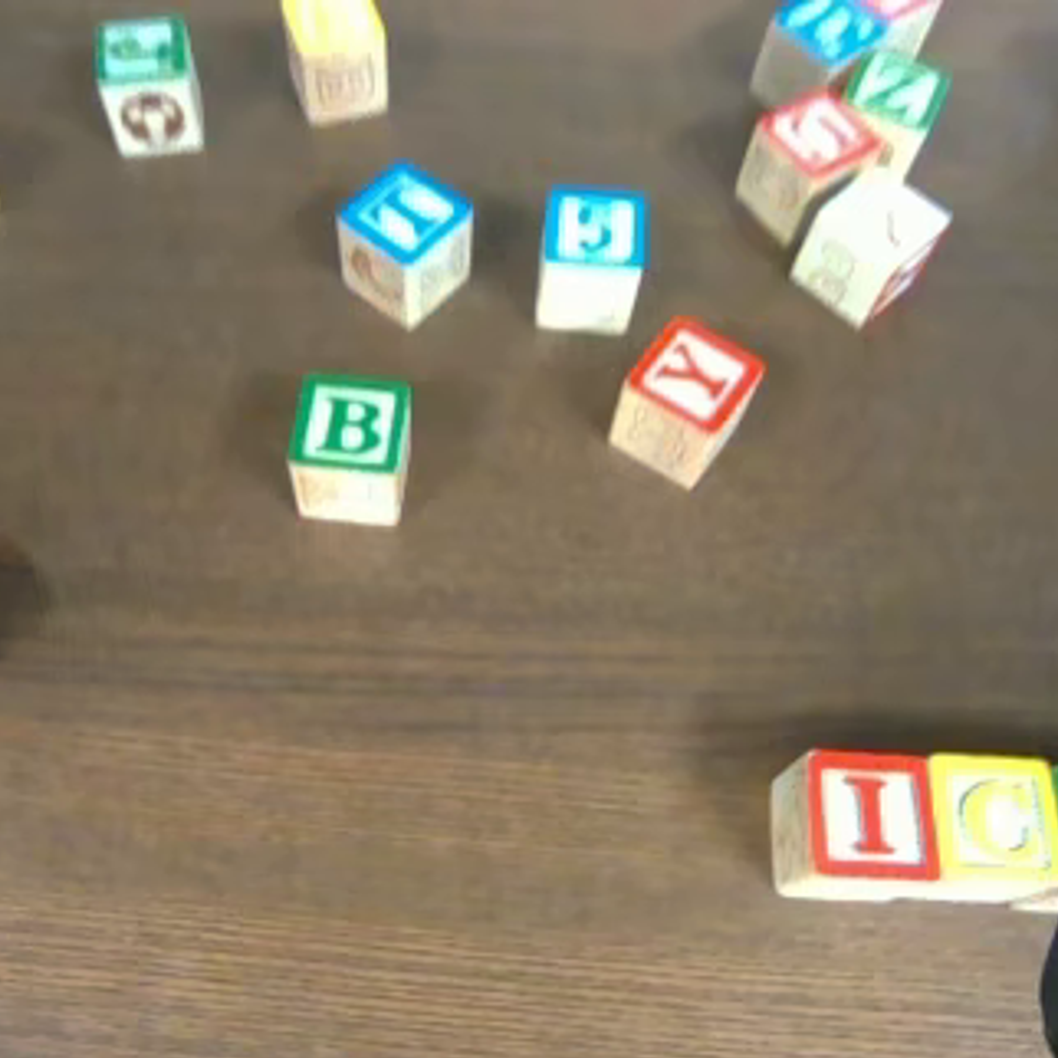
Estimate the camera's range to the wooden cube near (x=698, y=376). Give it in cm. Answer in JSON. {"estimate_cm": 30.4}
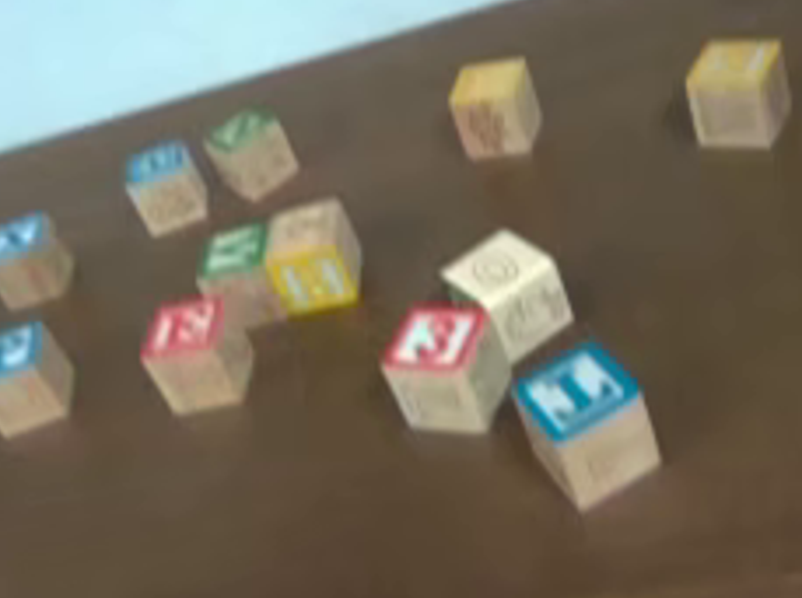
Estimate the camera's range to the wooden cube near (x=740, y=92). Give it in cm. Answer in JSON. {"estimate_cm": 44.9}
